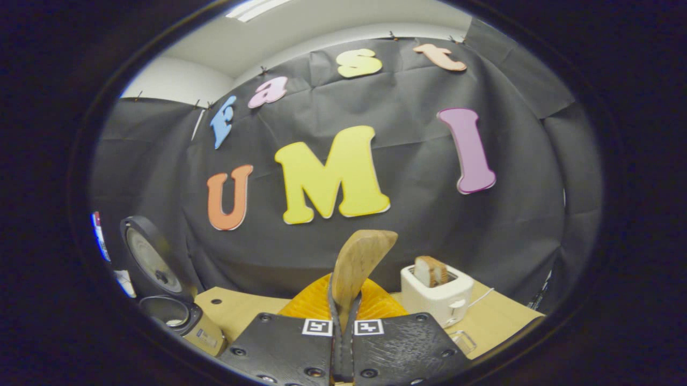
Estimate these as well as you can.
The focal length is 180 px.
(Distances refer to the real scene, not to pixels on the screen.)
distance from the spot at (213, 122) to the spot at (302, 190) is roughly 84.9 centimetres
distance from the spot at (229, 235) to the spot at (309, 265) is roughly 39.7 centimetres
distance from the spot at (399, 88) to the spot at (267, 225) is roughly 76.1 centimetres
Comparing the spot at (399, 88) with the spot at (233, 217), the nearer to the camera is the spot at (399, 88).
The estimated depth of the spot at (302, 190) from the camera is 57.2 centimetres.
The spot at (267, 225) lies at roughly 60.7 centimetres from the camera.
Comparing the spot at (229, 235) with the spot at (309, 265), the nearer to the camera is the spot at (309, 265).
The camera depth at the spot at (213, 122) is 74.2 centimetres.
